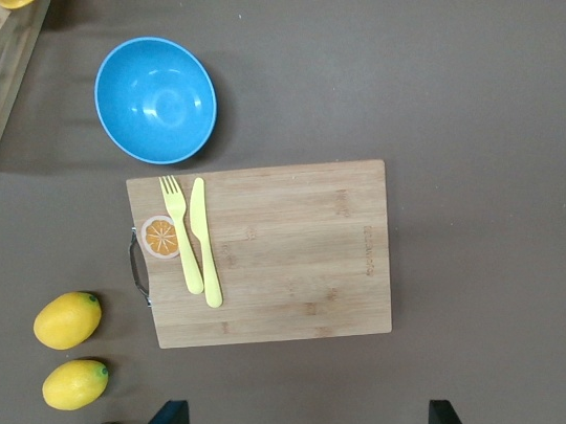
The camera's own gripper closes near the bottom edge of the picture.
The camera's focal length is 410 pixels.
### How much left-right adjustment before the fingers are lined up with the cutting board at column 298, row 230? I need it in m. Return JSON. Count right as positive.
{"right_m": -0.039}

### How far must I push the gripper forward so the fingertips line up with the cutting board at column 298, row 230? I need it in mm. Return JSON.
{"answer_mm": 375}

